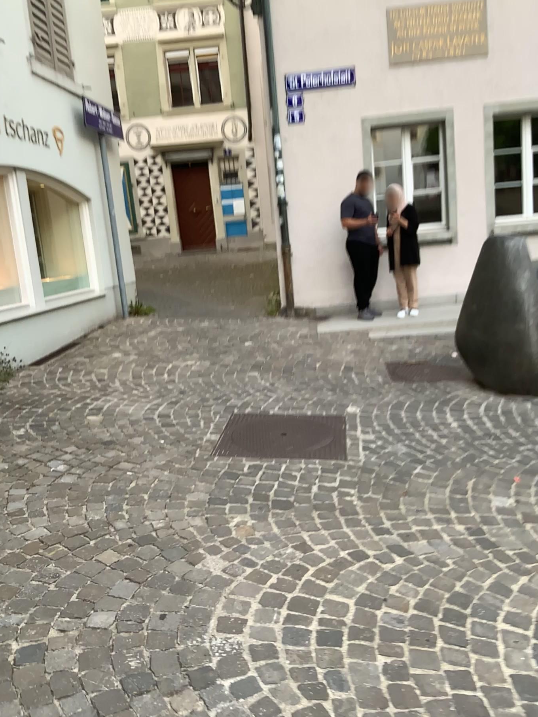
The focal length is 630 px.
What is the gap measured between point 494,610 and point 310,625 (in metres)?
0.71

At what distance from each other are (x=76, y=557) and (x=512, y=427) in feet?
9.37

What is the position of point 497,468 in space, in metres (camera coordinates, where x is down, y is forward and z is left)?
(0.62, 3.57, -1.28)

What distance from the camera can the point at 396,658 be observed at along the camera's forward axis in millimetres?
2131

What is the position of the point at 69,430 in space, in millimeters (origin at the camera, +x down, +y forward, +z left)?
(479, 4230, 1327)

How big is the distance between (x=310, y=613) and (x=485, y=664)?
2.01 ft

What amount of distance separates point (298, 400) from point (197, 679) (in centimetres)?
289

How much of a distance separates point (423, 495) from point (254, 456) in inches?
40.3

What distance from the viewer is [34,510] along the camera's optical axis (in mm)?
3115

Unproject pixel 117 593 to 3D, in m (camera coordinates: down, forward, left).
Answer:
(0.90, 2.45, 0.58)

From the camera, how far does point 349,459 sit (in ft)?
12.3

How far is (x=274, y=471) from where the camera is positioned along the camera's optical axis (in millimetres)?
3584

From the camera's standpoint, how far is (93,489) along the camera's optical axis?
11.0 ft

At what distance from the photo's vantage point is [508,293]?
4673 millimetres

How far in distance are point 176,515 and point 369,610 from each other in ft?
3.62

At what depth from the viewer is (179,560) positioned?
2.69m

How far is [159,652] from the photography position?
2.12 metres

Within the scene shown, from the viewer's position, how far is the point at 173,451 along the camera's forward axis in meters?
3.89
